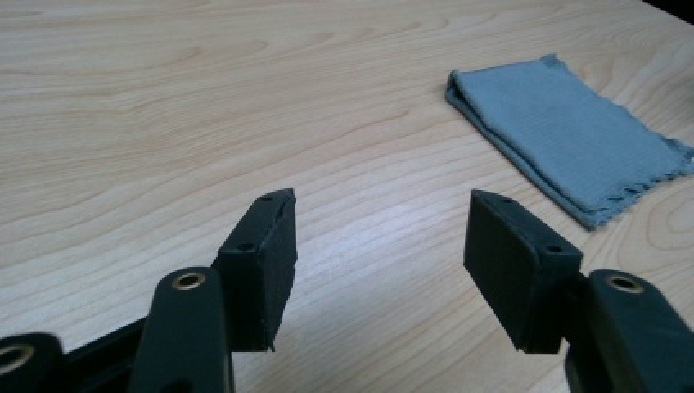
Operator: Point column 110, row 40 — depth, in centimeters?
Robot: 20.6 centimetres
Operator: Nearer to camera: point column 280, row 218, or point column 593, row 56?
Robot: point column 280, row 218
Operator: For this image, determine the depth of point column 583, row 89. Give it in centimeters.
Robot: 26.6 centimetres
